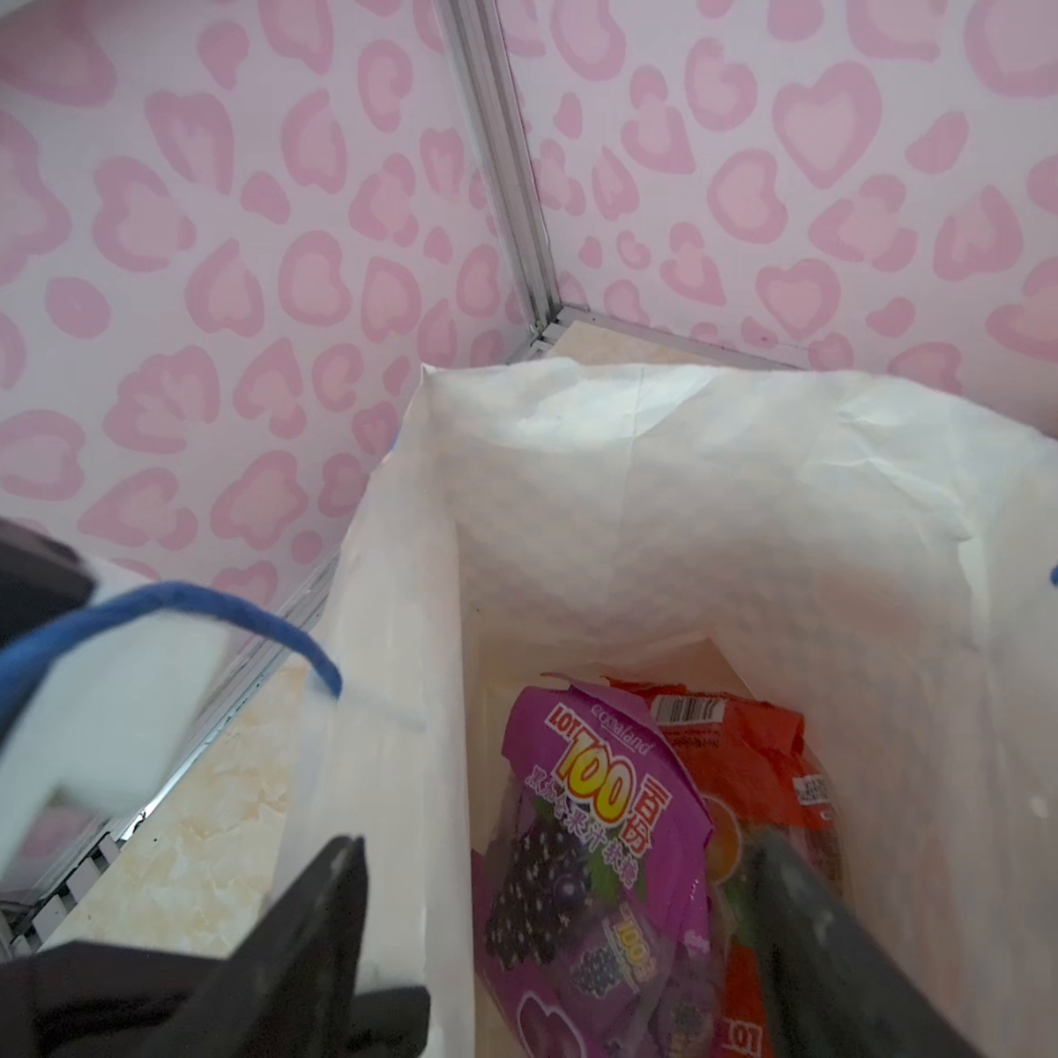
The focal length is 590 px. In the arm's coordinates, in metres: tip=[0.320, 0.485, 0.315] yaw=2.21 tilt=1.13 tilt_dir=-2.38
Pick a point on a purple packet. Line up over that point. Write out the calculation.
Purple packet: pixel (587, 825)
Going straight down, the gripper lands at: (652, 951)
Gap right in the image ≈ -0.025 m
Gap up in the image ≈ 0.046 m
Image right, in the arm's axes = (cos(yaw), sin(yaw)) = (cos(2.21), sin(2.21)) = (-0.597, 0.803)
Image up, in the arm's axes = (-sin(yaw), cos(yaw)) = (-0.803, -0.597)
Move = gap right × image right + gap up × image up = -0.025 × (-0.597, 0.803) + 0.046 × (-0.803, -0.597) = (-0.022, -0.048) m
Target = tip + move = (0.320, 0.485) + (-0.022, -0.048) = (0.298, 0.437) m
Length of the move = √((-0.022)² + (-0.048)²) = 0.053 m
Lined up already (within 0.02 m)? 0.053 ≥ 0.02, so no
